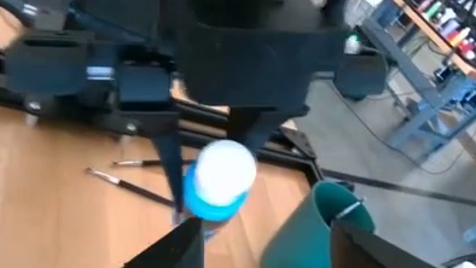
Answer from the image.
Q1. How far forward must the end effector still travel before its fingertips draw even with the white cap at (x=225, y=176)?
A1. 3 inches.

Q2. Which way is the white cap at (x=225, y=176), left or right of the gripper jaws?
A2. Left.

